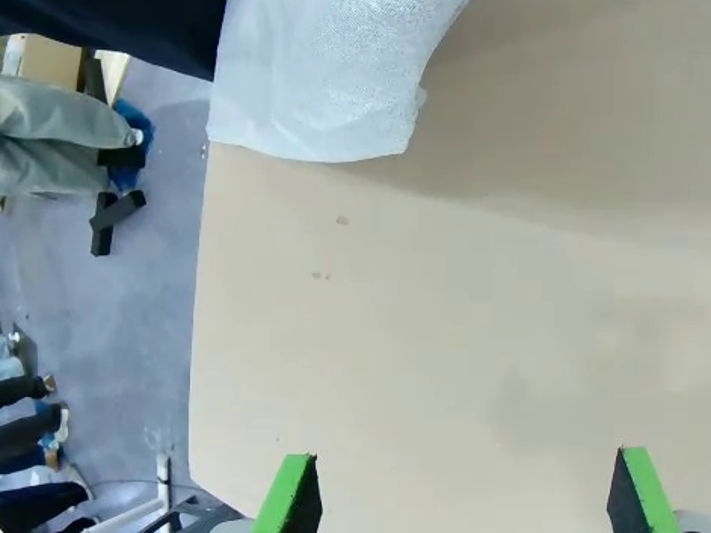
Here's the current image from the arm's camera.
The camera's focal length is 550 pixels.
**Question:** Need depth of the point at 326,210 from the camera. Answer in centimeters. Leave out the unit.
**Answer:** 49.5

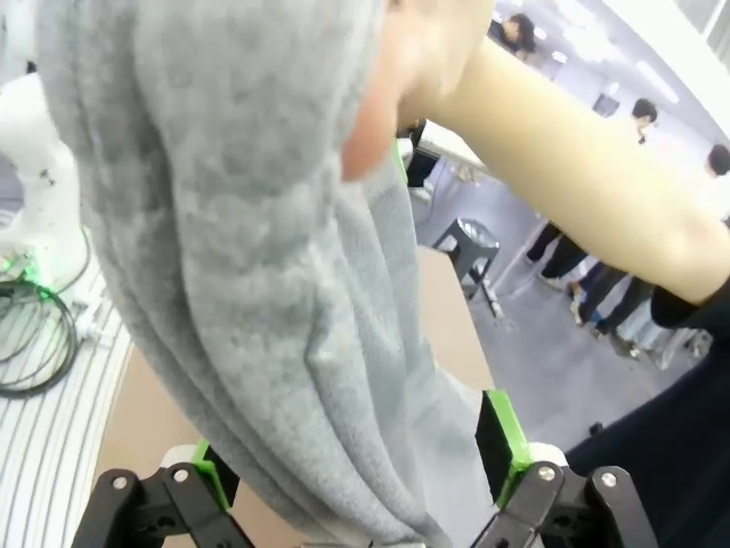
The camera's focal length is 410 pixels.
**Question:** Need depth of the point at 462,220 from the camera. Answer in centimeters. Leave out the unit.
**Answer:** 236.3

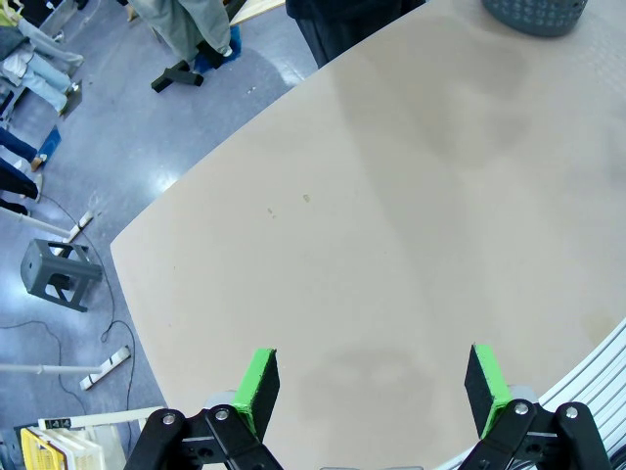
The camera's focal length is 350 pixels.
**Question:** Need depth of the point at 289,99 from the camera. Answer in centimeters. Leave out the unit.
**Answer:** 55.8

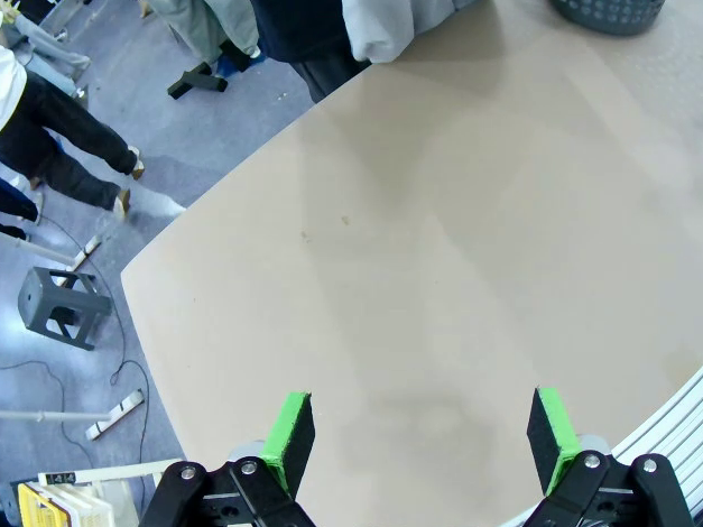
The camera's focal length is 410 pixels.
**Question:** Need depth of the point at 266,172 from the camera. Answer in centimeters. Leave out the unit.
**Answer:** 56.5

